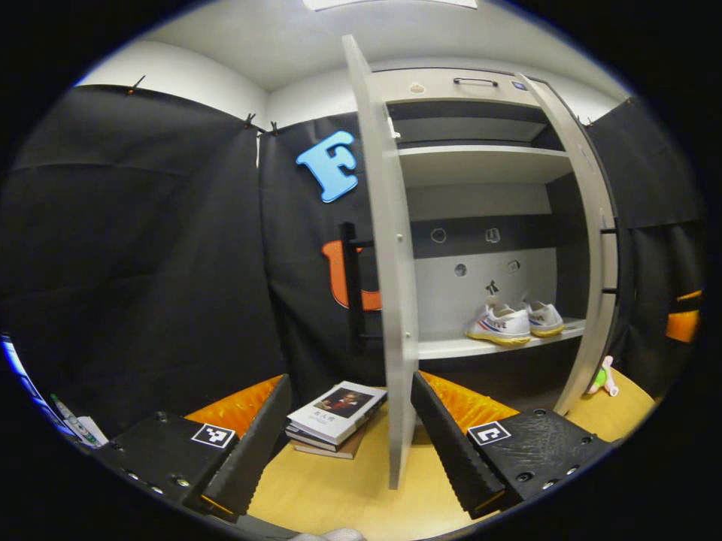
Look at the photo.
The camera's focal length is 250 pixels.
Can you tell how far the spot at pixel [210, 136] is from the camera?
64.2 centimeters
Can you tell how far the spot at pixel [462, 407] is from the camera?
9.4 centimeters
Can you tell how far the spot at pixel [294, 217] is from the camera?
96.4 centimeters
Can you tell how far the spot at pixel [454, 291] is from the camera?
66.3 centimeters
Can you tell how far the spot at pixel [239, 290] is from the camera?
80.7 centimeters
